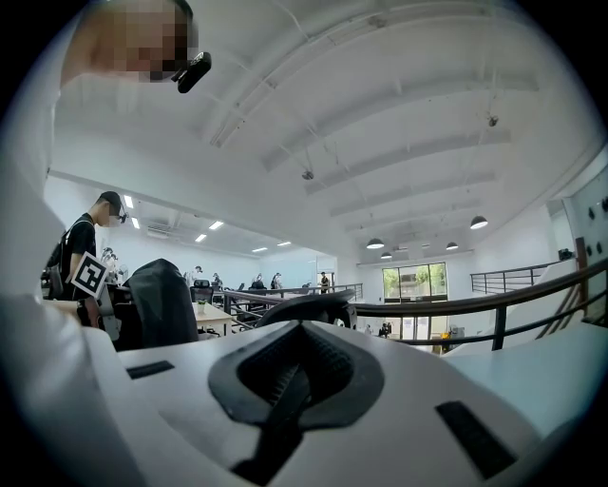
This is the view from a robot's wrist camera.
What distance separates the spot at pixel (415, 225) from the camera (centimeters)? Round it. 489
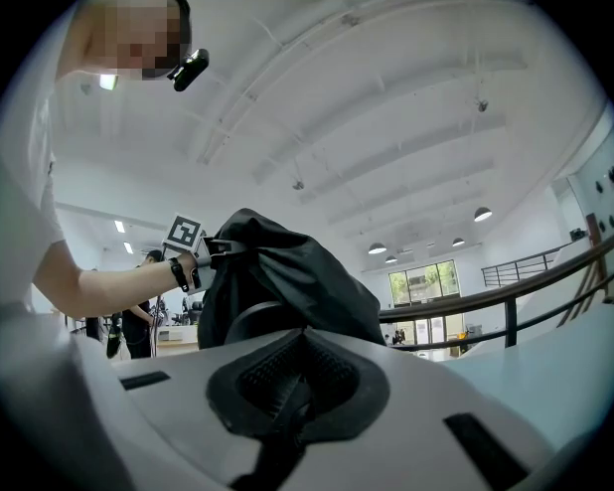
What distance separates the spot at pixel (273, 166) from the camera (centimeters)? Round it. 272
